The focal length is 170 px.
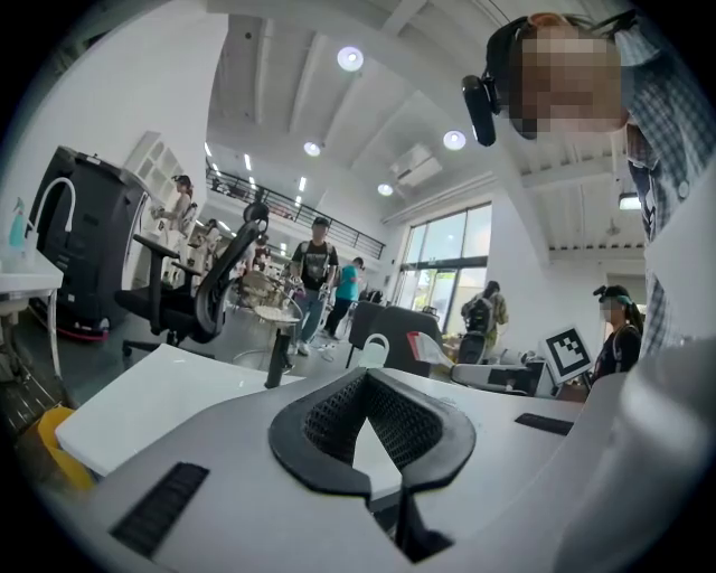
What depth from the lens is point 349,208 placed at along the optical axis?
20.720 feet

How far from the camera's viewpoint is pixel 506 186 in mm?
1289

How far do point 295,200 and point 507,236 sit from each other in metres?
6.488

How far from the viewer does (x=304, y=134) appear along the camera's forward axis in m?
4.708

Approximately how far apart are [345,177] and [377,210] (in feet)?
6.198

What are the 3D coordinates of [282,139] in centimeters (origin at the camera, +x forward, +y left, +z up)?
(462.2, 285.1, 527.6)

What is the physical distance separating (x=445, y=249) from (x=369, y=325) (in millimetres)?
4488

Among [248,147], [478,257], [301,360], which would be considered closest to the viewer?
[301,360]

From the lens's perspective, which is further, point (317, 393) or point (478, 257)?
point (478, 257)

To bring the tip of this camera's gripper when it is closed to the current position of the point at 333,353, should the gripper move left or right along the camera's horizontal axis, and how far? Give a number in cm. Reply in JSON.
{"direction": "left", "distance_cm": 39.8}

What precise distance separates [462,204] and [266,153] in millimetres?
6922

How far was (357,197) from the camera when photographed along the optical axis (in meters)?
6.356

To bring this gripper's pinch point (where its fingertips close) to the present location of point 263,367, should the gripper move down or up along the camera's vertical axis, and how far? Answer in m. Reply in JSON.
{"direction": "down", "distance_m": 0.628}

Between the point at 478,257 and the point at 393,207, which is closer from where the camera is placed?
the point at 478,257

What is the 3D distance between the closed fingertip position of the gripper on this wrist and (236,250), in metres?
0.888

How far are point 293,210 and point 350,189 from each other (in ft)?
7.822

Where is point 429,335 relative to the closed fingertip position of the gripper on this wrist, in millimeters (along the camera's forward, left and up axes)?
(727, -343, -204)

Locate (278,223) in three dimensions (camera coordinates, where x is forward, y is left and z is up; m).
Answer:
(5.087, 2.774, 2.083)

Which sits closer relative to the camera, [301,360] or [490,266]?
[301,360]

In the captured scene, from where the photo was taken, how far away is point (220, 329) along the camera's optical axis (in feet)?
2.526

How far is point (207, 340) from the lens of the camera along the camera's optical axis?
0.701 m

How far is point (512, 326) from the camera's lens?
2447mm

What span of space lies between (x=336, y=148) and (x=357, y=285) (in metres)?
5.375

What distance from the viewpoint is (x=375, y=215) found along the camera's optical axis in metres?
6.735

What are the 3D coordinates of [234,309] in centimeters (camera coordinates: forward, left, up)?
(251.0, 219.8, -40.2)

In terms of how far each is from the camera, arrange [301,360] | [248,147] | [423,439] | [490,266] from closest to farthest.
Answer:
[423,439]
[301,360]
[490,266]
[248,147]

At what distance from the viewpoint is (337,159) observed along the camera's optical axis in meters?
5.537
